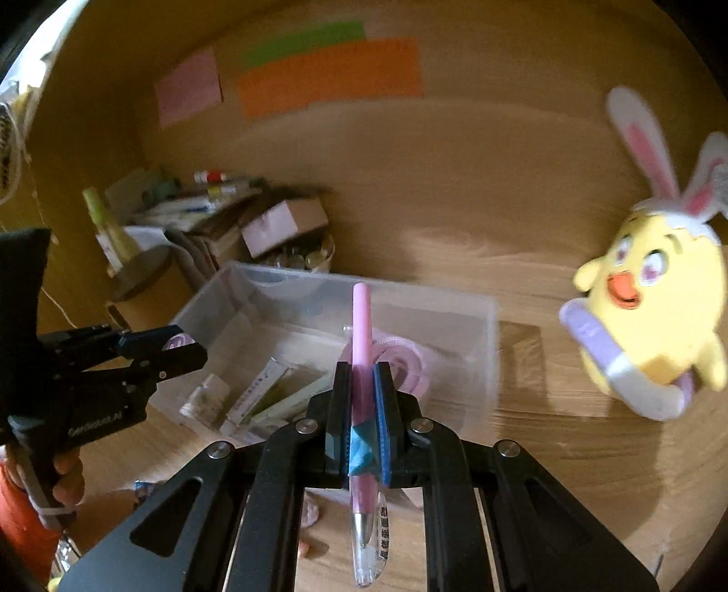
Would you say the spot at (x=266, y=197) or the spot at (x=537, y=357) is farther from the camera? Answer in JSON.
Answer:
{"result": "spot at (x=266, y=197)"}
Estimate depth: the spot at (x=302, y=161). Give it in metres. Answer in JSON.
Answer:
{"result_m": 0.289}
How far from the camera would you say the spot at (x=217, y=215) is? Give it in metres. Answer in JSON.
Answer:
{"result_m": 0.257}
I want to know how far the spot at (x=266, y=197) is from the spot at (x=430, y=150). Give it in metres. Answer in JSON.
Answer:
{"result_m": 0.173}
